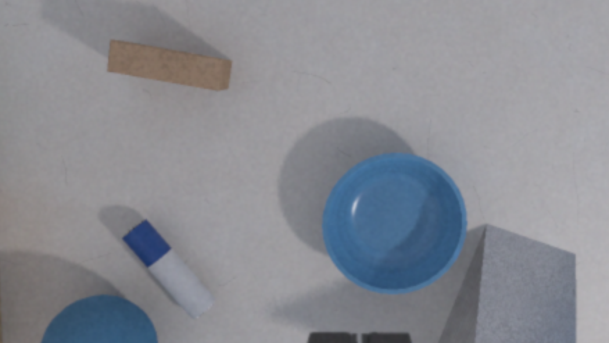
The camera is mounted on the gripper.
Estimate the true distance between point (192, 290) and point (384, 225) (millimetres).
123 mm
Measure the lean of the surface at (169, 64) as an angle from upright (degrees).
90°
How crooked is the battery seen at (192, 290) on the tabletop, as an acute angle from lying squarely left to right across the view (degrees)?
52°
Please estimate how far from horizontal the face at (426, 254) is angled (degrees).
50°
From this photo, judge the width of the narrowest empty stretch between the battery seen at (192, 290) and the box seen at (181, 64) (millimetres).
84 mm
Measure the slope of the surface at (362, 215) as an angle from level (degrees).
1°
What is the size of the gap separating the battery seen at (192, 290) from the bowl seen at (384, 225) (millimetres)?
79 mm
